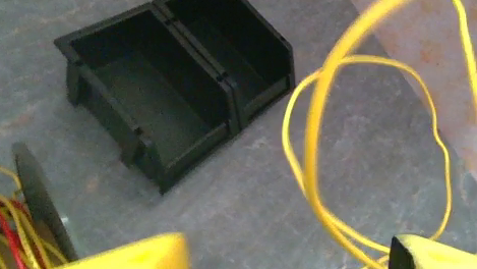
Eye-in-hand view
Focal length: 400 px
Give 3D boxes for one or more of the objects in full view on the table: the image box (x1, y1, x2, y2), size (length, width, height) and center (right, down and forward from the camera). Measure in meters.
- black plastic bin: [55, 6, 238, 193], [0.173, 0.120, 0.079], [-0.096, -0.040, 0.458] m

